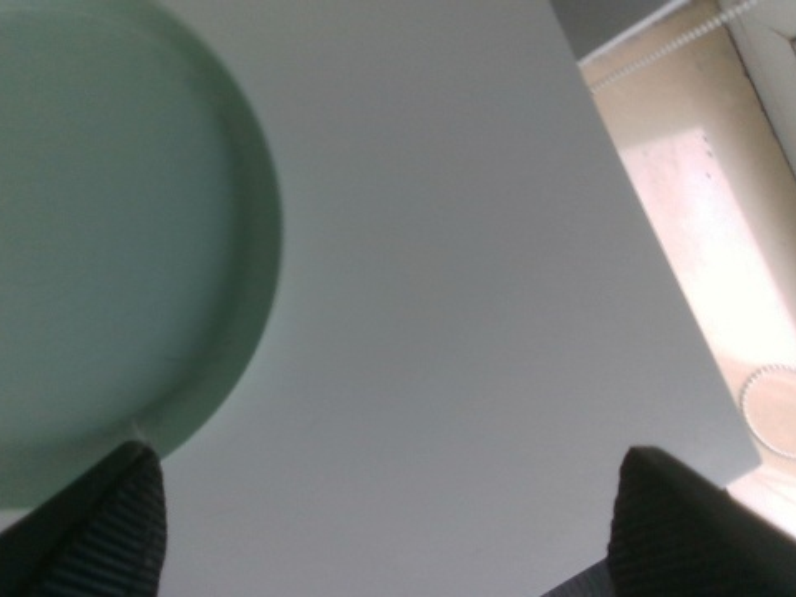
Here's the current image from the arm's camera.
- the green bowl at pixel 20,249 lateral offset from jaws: left: 13.3 cm
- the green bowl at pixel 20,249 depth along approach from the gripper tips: 17.5 cm
